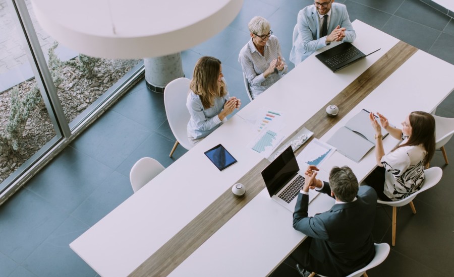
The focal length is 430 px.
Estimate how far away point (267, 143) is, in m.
3.648
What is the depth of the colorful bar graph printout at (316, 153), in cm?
361.3
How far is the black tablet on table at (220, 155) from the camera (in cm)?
353.3
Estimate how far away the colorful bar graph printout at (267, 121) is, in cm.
382.0
